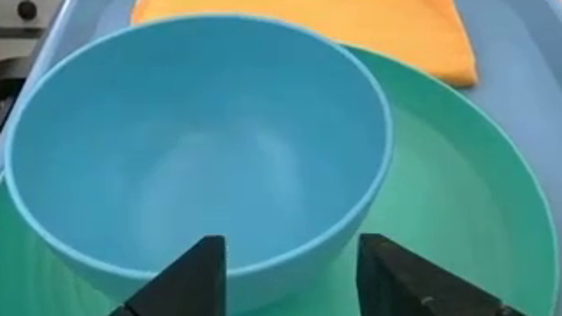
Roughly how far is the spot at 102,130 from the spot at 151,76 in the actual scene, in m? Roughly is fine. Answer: 0.03 m
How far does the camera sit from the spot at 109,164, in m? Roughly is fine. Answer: 0.26 m
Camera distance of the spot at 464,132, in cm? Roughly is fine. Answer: 30 cm
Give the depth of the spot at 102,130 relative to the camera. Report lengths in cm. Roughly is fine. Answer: 26 cm
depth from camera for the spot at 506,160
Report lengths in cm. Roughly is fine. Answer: 28 cm
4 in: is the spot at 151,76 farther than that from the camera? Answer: Yes
